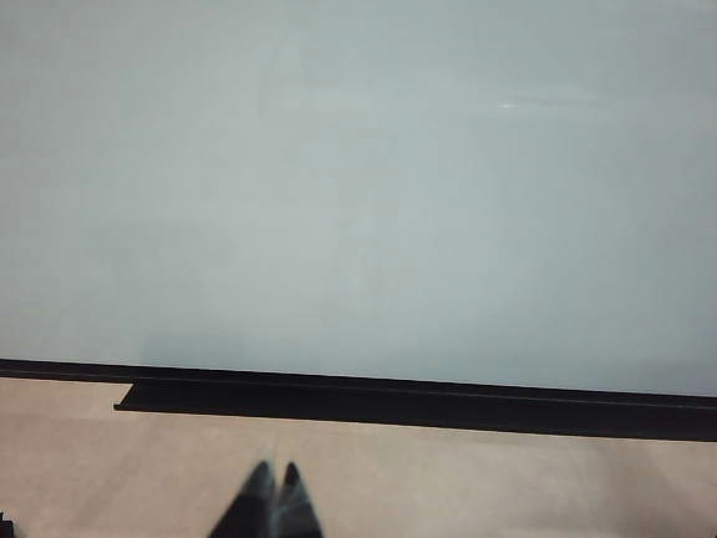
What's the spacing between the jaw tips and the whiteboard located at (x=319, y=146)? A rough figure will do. ~448 mm
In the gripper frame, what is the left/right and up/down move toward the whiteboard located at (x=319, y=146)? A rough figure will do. left: 4 mm, down: 81 mm
